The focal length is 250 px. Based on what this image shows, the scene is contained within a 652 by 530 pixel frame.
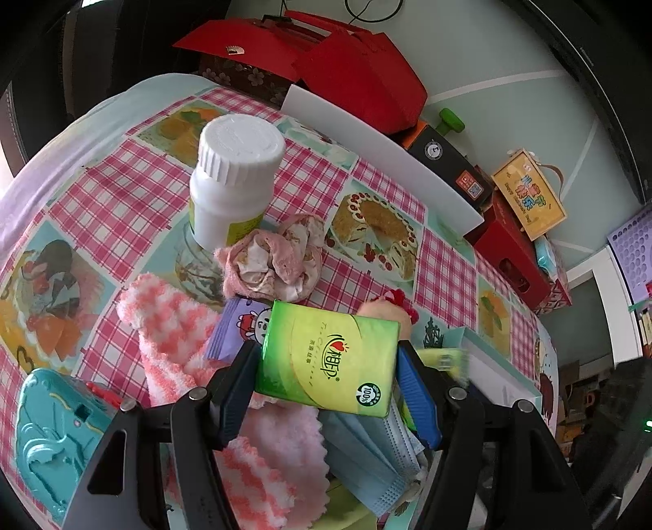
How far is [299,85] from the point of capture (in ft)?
1.05

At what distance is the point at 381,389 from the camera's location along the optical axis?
0.319 feet

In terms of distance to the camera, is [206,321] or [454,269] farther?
[454,269]

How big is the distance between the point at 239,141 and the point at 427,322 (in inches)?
9.69

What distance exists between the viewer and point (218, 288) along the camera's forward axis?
180mm

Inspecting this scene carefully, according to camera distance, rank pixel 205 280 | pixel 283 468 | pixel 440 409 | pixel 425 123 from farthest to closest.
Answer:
pixel 425 123 > pixel 205 280 > pixel 283 468 > pixel 440 409

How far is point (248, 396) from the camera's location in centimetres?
9.1

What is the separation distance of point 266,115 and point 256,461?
1.199ft

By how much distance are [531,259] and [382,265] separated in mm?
490

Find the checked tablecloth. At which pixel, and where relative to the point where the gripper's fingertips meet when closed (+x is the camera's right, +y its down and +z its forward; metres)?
(122, 192), offset (-0.183, -0.115, 0.031)

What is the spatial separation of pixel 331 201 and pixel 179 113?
22.8 centimetres

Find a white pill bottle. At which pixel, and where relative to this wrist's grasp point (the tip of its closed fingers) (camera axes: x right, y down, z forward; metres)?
[232, 179], offset (-0.048, -0.088, -0.012)

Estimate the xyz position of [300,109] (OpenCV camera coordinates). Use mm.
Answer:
(-39, -276, 335)

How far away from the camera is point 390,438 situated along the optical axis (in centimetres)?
15.2

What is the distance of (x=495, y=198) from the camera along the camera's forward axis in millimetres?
470

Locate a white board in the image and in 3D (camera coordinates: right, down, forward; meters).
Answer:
(379, 155), at (0.087, -0.199, 0.358)

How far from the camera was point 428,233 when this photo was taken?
32.1 cm

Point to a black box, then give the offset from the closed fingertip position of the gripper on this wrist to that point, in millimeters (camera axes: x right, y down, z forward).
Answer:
[448, 163], offset (202, -224, 209)

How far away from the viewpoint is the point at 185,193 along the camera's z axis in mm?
195

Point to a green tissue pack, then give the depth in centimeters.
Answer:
(326, 363), 10.3 centimeters

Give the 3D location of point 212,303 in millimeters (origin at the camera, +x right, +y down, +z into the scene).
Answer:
(-84, 17, 172)

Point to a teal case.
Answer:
(53, 432)

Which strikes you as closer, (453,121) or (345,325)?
(345,325)
